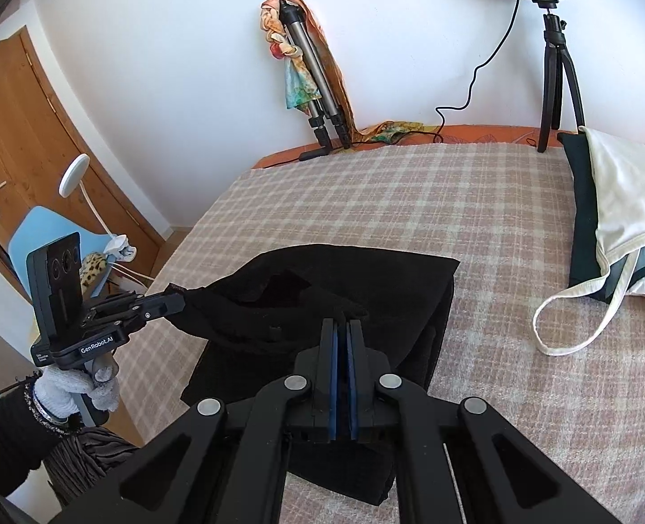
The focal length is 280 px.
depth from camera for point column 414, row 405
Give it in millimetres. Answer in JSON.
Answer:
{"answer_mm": 66}
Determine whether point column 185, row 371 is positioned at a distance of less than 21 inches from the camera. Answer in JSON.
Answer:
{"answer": true}
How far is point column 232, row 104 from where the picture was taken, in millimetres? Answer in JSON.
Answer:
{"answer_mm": 596}
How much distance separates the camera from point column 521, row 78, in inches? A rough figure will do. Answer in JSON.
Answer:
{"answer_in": 11}
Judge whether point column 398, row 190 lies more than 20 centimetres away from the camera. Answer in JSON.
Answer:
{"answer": true}
